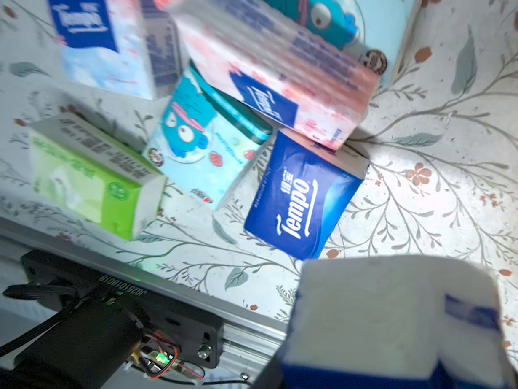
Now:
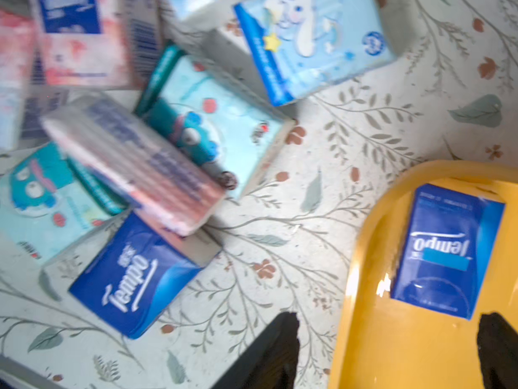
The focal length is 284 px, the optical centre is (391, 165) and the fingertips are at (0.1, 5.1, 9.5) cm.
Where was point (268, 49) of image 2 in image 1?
out of view
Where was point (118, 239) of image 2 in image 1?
[275, 166]
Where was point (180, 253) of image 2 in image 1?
[337, 168]
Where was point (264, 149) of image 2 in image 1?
[411, 5]
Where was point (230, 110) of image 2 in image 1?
out of view
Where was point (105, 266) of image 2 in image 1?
[270, 196]
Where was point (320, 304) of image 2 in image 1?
[489, 202]
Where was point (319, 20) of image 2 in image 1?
out of view
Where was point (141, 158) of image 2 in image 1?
[283, 47]
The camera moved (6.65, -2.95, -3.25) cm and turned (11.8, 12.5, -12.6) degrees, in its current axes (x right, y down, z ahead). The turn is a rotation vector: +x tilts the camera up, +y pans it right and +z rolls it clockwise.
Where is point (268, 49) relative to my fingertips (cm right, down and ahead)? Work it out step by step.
In image 1: out of view, so can't triangulate
Depth ≈ 15.4 cm
Right of the camera ≈ -6.6 cm
Down from the camera ≈ -5.9 cm
From the fingertips = (right, down, depth) − fingertips = (-6.6, -5.9, 15.4) − (0.1, 5.1, 9.5) = (-6.7, -11.0, 5.9) cm
Is that point where the fingertips would close? no
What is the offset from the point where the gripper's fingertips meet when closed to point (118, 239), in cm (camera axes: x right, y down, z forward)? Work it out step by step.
In image 1: (275, 166)
Lens distortion: small
Corrected for the turn = (275, 166) rotated by (-11.8, -12.5, 12.6) degrees = (188, 192)
Disparity in x = 188 − 118 = 70 px
Pixels from centre = 188 − 391 = -203 px
Depth = (focal length × move right − pixels from centre × move ahead) ÷ disparity = (284 × 6.65 − (-203) × (-3.25)) ÷ 70 = (1888.6 − 659.75) ÷ 70 = 1228.85 ÷ 70 = 17.6 cm
Right of the camera ≈ -16.9 cm
Down from the camera ≈ 4.3 cm
From the fingertips = (right, down, depth) − fingertips = (-16.9, 4.3, 17.6) − (0.1, 5.1, 9.5) = (-17.0, -0.8, 8.1) cm
Is that point where the fingertips would close? no
